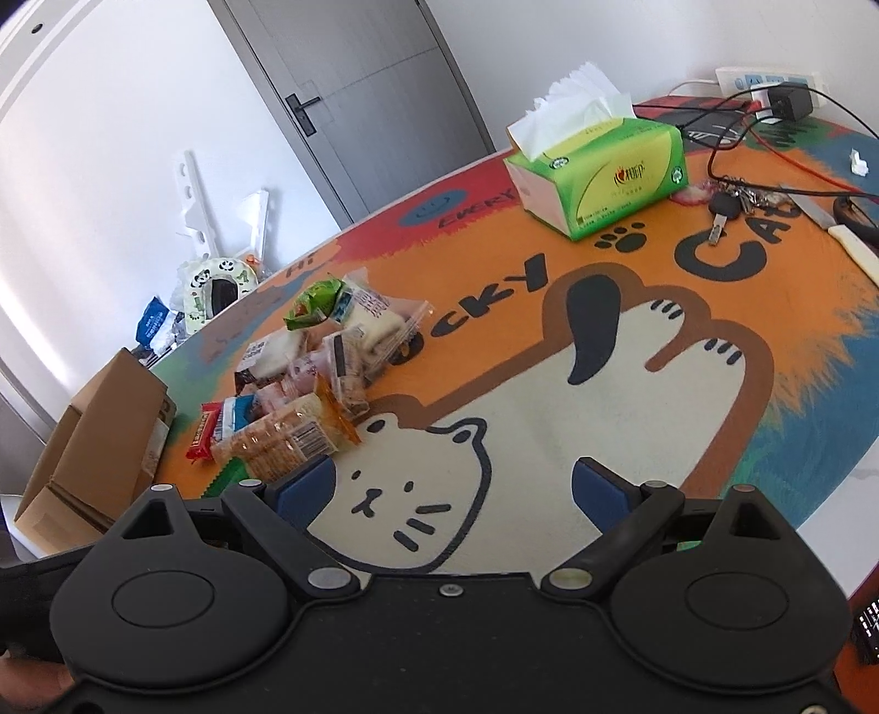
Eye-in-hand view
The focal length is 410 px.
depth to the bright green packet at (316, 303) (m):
0.33
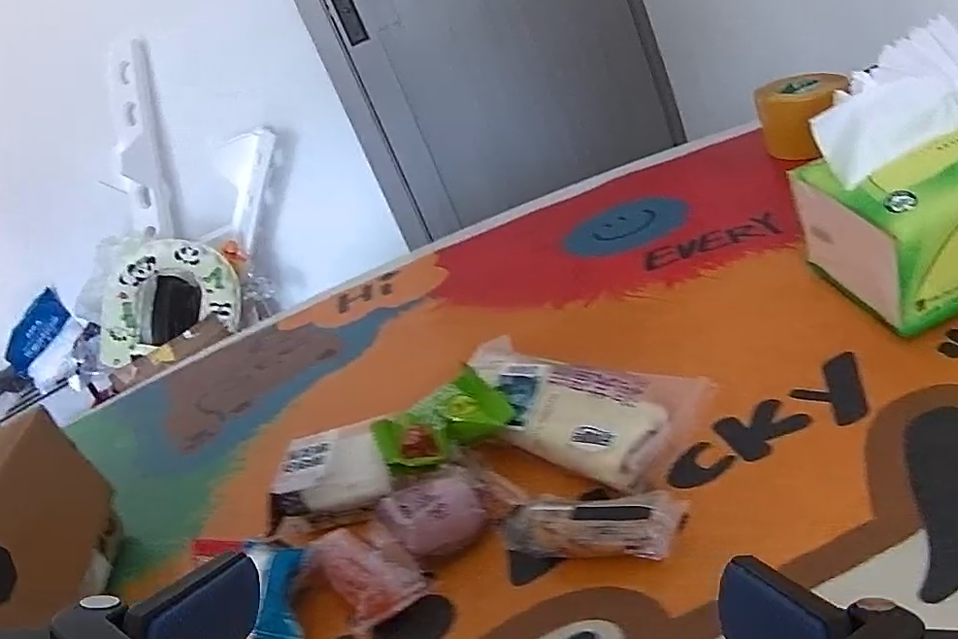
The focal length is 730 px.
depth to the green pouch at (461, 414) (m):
0.32
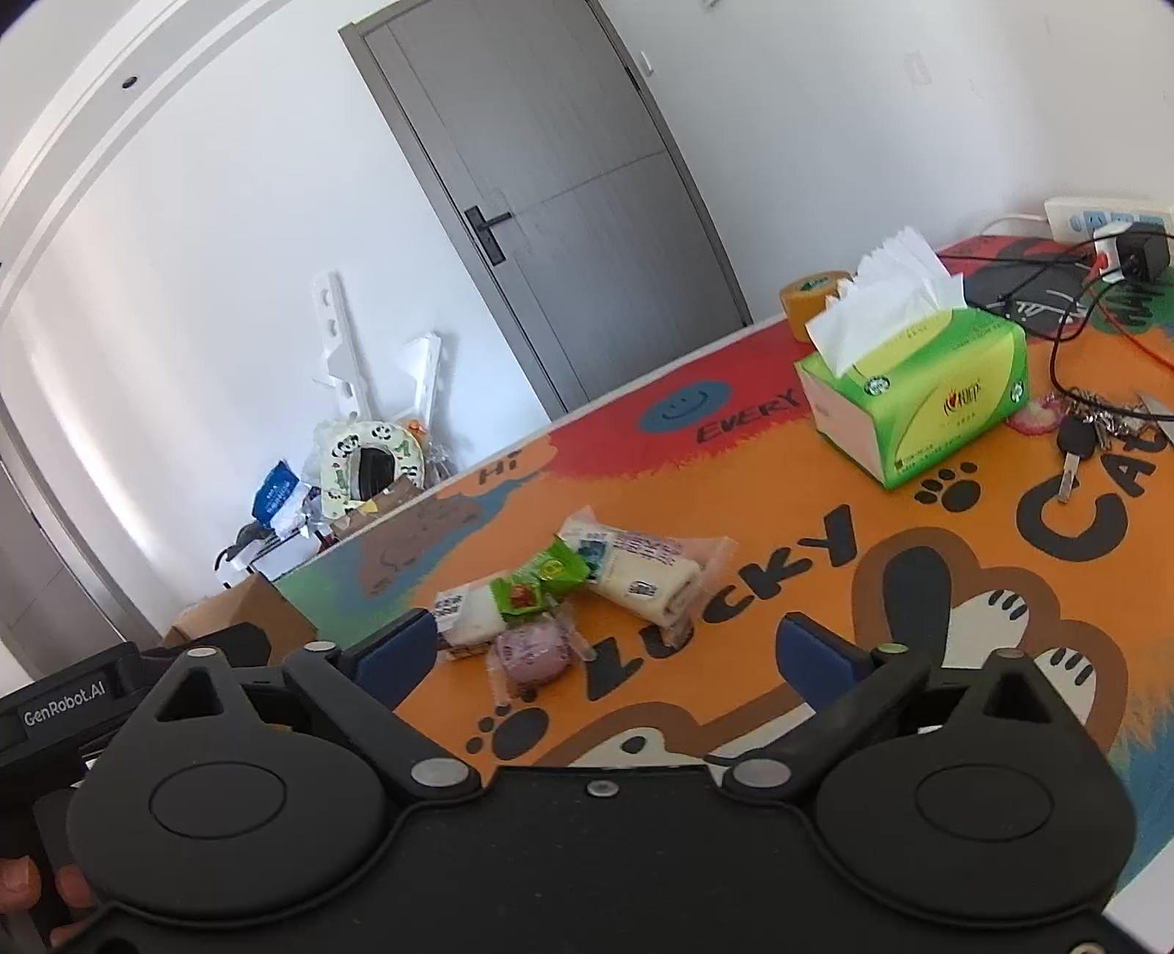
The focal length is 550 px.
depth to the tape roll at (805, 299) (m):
0.49
